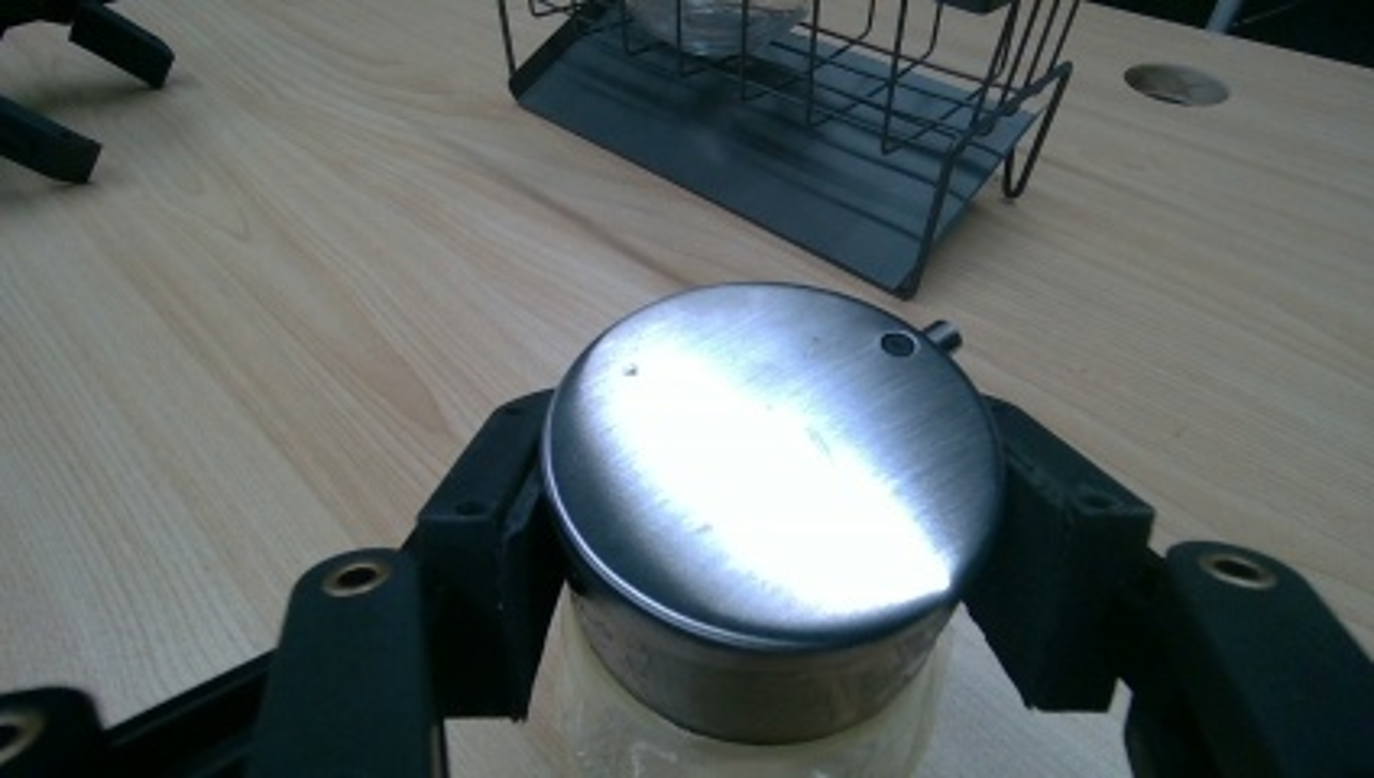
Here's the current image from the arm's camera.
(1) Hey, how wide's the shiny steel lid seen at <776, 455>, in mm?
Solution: The shiny steel lid seen at <776, 455>: about 45 mm.
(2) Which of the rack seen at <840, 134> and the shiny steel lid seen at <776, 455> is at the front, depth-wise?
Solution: It looks like the shiny steel lid is nearer.
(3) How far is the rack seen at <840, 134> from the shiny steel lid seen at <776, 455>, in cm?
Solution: It comes to 25.4 cm.
